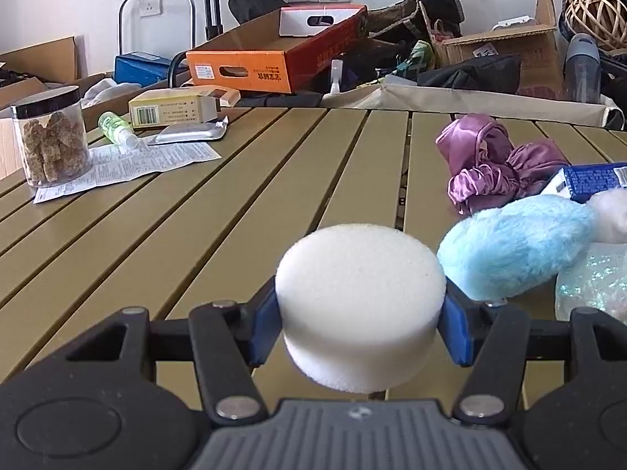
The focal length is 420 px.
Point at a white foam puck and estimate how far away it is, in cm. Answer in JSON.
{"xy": [359, 292], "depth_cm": 12.1}
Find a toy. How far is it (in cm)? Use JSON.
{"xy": [496, 254], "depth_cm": 18.2}
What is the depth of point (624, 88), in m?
0.586
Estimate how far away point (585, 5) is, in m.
0.864
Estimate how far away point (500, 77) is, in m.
0.614
